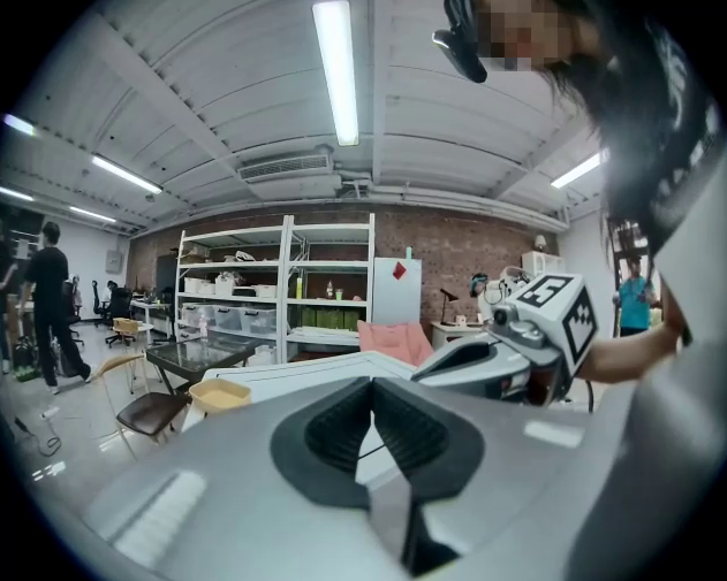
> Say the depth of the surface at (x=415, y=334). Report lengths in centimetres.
About 162.1 centimetres.
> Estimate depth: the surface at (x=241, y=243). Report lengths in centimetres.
About 252.8 centimetres.
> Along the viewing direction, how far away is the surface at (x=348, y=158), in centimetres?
About 204.1 centimetres.
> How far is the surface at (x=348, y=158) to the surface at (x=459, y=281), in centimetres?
About 242.4 centimetres.
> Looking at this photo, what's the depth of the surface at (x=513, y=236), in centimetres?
About 243.6 centimetres.
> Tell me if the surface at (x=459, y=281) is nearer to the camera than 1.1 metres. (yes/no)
No.
